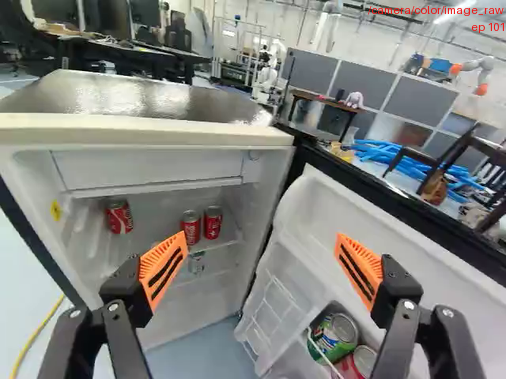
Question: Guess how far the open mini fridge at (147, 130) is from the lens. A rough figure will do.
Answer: ~25 cm

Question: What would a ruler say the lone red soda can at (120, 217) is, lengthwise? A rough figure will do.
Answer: ~10 cm

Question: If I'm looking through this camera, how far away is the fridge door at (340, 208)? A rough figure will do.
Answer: ~34 cm

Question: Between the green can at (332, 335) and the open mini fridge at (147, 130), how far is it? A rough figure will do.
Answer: ~47 cm

